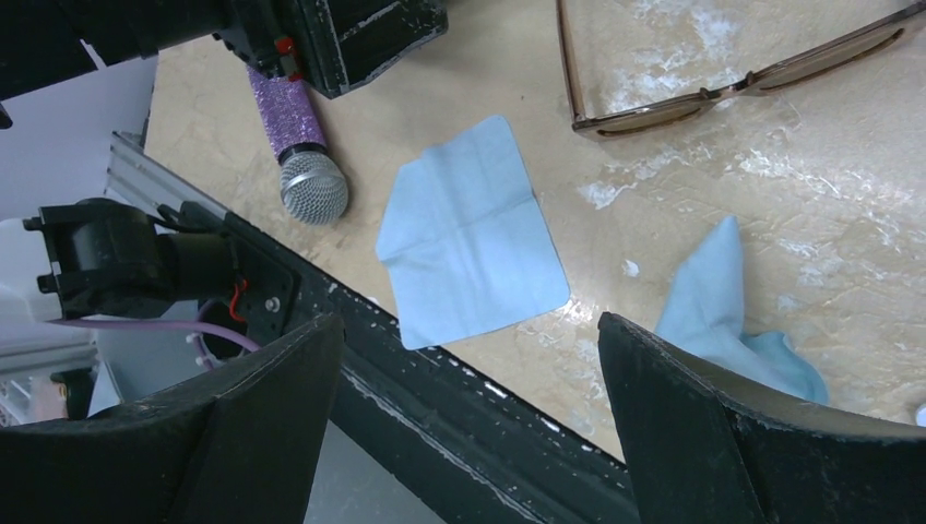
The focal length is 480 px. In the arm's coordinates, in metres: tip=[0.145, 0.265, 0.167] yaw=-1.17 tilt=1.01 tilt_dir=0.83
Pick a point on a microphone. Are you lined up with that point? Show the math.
Microphone: pixel (313, 182)
Spot straight below the gripper: (614, 326)
Error right in the picture ≈ -0.204 m
Error up in the picture ≈ 0.102 m
Picture right, in the arm's axes = (cos(yaw), sin(yaw)) = (cos(-1.17), sin(-1.17)) = (0.390, -0.921)
Picture up, in the arm's axes = (-sin(yaw), cos(yaw)) = (0.921, 0.390)
Move = error right × picture right + error up × picture up = -0.204 × (0.390, -0.921) + 0.102 × (0.921, 0.390) = (0.014, 0.228) m
Target = tip + move = (0.145, 0.265) + (0.014, 0.228) = (0.159, 0.493) m
Distance to move = √(0.014² + 0.228²) = 0.228 m
Lined up (within 0.02 m)? 0.228 ≥ 0.02, so no
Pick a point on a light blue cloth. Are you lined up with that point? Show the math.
Light blue cloth: pixel (464, 245)
Spot straight below the gripper: (614, 326)
Error right in the picture ≈ -0.102 m
Error up in the picture ≈ 0.053 m
Picture right, in the arm's axes = (cos(yaw), sin(yaw)) = (cos(-1.17), sin(-1.17)) = (0.390, -0.921)
Picture up, in the arm's axes = (-sin(yaw), cos(yaw)) = (0.921, 0.390)
Move = error right × picture right + error up × picture up = -0.102 × (0.390, -0.921) + 0.053 × (0.921, 0.390) = (0.009, 0.115) m
Target = tip + move = (0.145, 0.265) + (0.009, 0.115) = (0.154, 0.380) m
Distance to move = √(0.009² + 0.115²) = 0.115 m
Lined up (within 0.02 m)? 0.115 ≥ 0.02, so no
